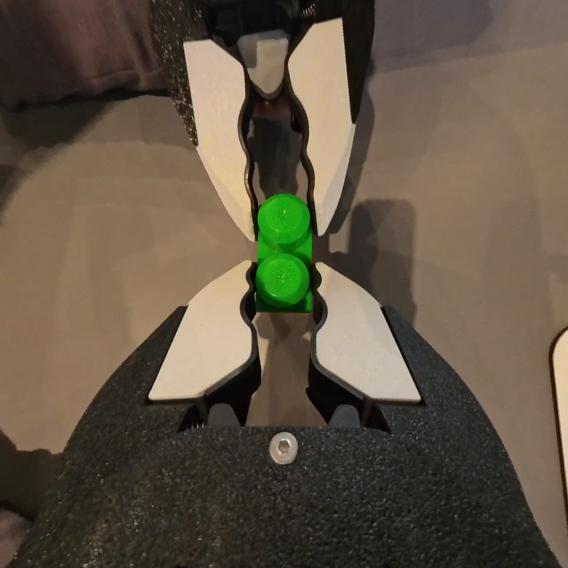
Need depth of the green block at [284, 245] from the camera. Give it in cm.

12 centimeters

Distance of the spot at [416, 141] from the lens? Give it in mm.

198 millimeters

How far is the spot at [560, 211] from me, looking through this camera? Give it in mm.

181 millimeters

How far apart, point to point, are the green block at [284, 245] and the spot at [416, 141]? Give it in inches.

7 inches

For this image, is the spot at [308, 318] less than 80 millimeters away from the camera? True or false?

False

